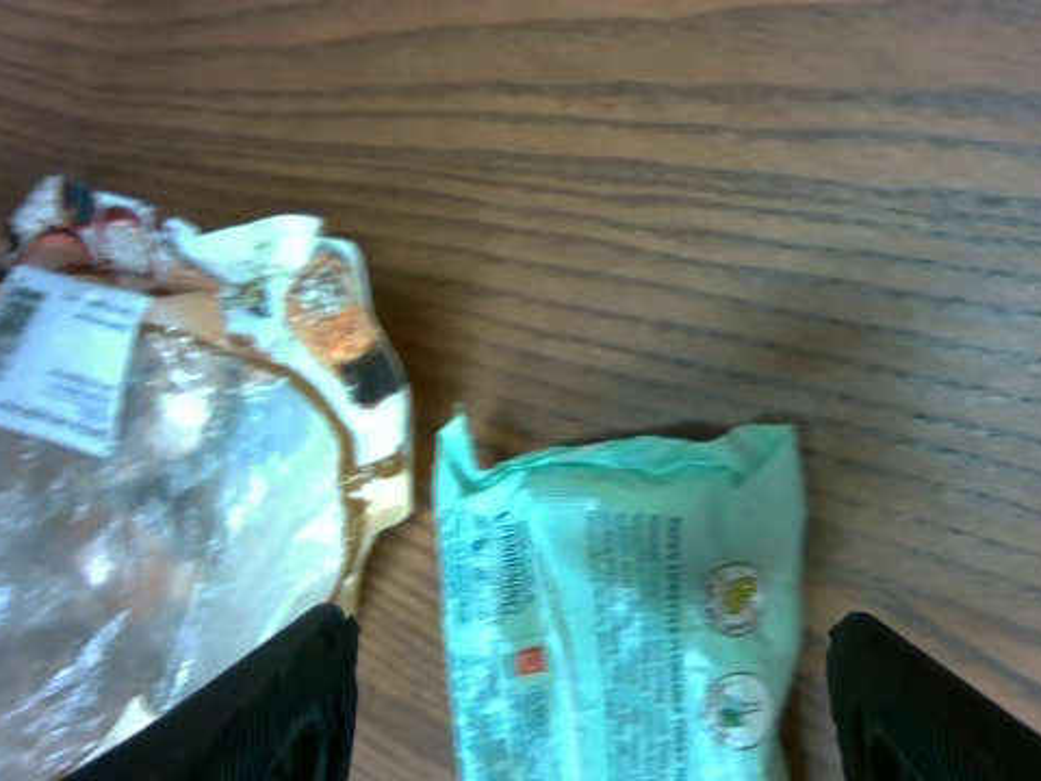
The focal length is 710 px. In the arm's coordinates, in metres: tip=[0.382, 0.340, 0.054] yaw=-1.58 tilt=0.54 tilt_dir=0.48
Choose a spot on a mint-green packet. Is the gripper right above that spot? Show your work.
Mint-green packet: at (621, 543)
Spot straight below the gripper: (655, 594)
Gap right in the picture ≈ -0.006 m
Gap up in the picture ≈ 0.009 m
Picture right, in the arm's axes = (cos(yaw), sin(yaw)) = (cos(-1.58), sin(-1.58)) = (-0.009, -1.000)
Picture up, in the arm's axes = (-sin(yaw), cos(yaw)) = (1.000, -0.009)
Move = gap right × picture right + gap up × picture up = -0.006 × (-0.009, -1.000) + 0.009 × (1.000, -0.009) = (0.009, 0.006) m
New position = tip + move = (0.382, 0.340) + (0.009, 0.006) = (0.391, 0.346) m
Length of the move = √(0.009² + 0.006²) = 0.011 m
Lined up (within 0.02 m)? 0.011 < 0.02, so yes
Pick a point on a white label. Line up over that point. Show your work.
White label: at (42, 376)
Spot straight below the gripper: (655, 594)
Gap right in the picture ≈ -0.150 m
Gap up in the picture ≈ 0.040 m
Picture right, in the arm's axes = (cos(yaw), sin(yaw)) = (cos(-1.58), sin(-1.58)) = (-0.009, -1.000)
Picture up, in the arm's axes = (-sin(yaw), cos(yaw)) = (1.000, -0.009)
Move = gap right × picture right + gap up × picture up = -0.150 × (-0.009, -1.000) + 0.040 × (1.000, -0.009) = (0.041, 0.150) m
New position = tip + move = (0.382, 0.340) + (0.041, 0.150) = (0.423, 0.490) m
Length of the move = √(0.041² + 0.150²) = 0.156 m
Already lined up (within 0.02 m)? 0.156 ≥ 0.02, so no
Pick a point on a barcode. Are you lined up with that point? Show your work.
Barcode: at (22, 300)
Spot straight below the gripper: (655, 594)
Gap right in the picture ≈ -0.164 m
Gap up in the picture ≈ 0.058 m
Picture right, in the arm's axes = (cos(yaw), sin(yaw)) = (cos(-1.58), sin(-1.58)) = (-0.009, -1.000)
Picture up, in the arm's axes = (-sin(yaw), cos(yaw)) = (1.000, -0.009)
Move = gap right × picture right + gap up × picture up = -0.164 × (-0.009, -1.000) + 0.058 × (1.000, -0.009) = (0.059, 0.163) m
New position = tip + move = (0.382, 0.340) + (0.059, 0.163) = (0.441, 0.503) m
Length of the move = √(0.059² + 0.163²) = 0.173 m
Lined up (within 0.02 m)? 0.173 ≥ 0.02, so no
